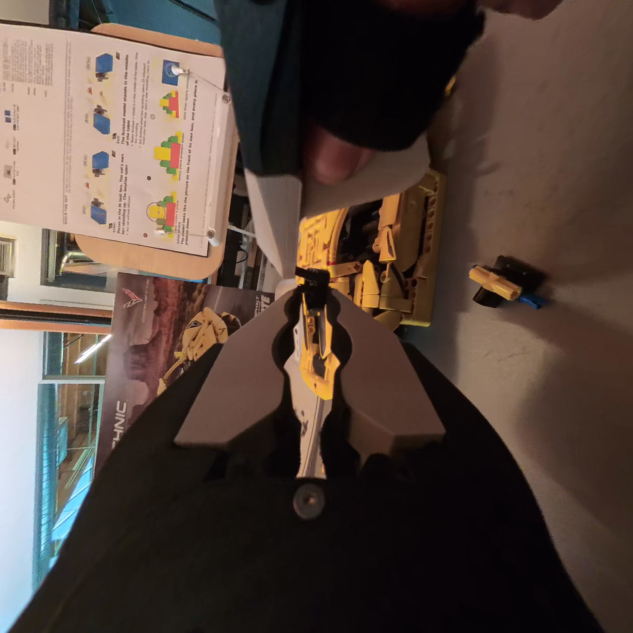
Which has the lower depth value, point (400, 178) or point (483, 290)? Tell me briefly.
Point (400, 178).
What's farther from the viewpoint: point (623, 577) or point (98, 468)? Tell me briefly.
Point (98, 468) is the more distant one.
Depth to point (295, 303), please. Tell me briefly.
Depth: 4.8 inches.
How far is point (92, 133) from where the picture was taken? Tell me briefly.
The camera is 15.7 inches from point (92, 133).
